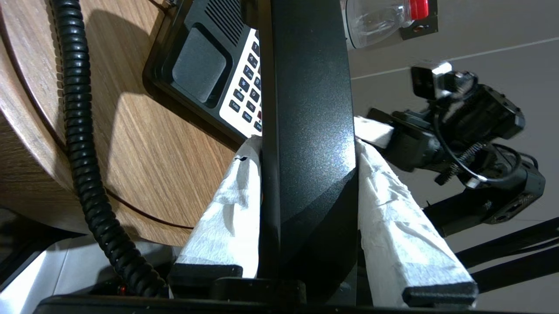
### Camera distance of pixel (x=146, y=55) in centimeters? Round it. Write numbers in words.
twenty-four centimetres

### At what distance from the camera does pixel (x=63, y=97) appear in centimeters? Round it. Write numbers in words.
eighteen centimetres

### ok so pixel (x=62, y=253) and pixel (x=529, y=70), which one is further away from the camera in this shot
pixel (x=529, y=70)

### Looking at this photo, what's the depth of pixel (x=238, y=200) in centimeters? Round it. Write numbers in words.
eight centimetres

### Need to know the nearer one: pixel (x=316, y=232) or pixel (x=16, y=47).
pixel (x=316, y=232)

